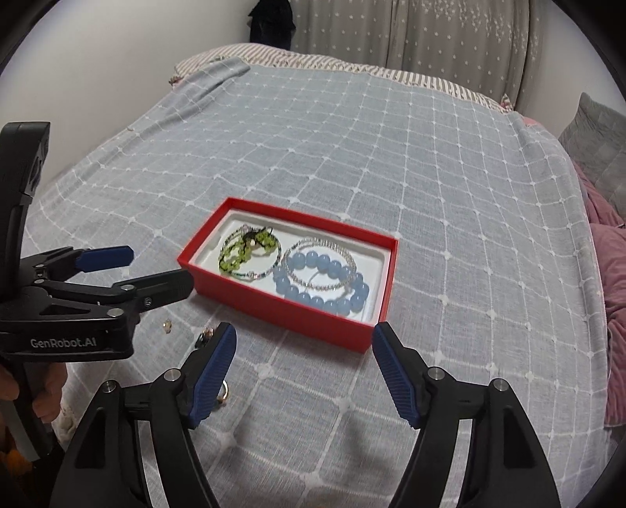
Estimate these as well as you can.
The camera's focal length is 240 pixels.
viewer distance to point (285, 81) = 0.747 m
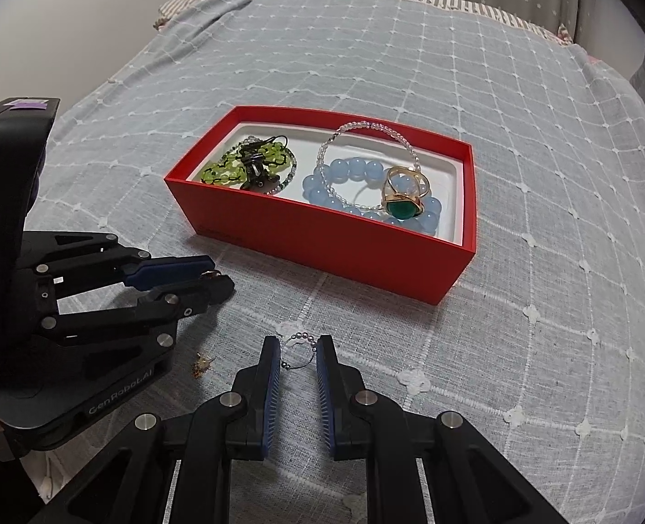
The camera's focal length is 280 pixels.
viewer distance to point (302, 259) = 0.186 m
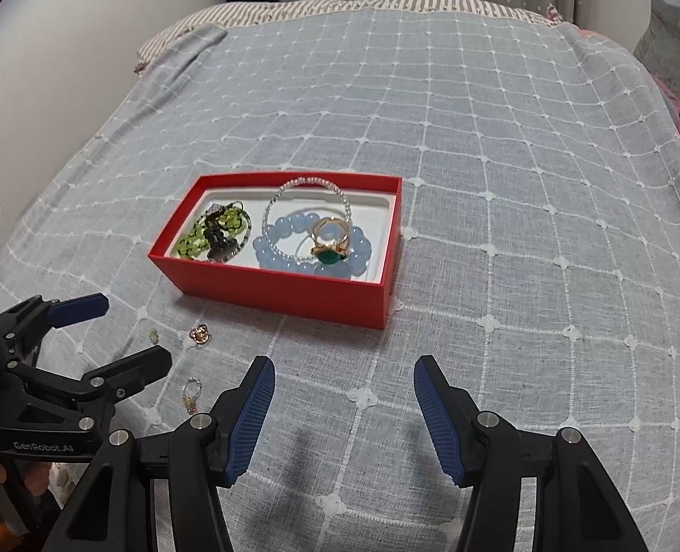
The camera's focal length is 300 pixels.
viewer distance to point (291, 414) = 0.188 m
